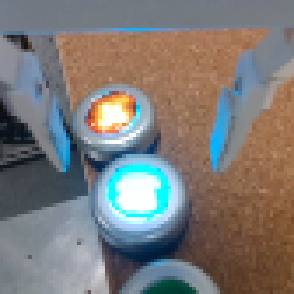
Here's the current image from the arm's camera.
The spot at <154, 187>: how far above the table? Its height is 4.2 cm.
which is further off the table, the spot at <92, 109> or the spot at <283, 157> The spot at <92, 109> is higher.
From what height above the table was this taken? The camera is at 25.9 cm.
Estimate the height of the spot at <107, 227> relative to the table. It's 3.5 cm up.
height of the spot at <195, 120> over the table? It's 0.0 cm up.
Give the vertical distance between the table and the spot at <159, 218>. Its height is 3.7 cm.
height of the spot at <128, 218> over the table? It's 3.9 cm up.
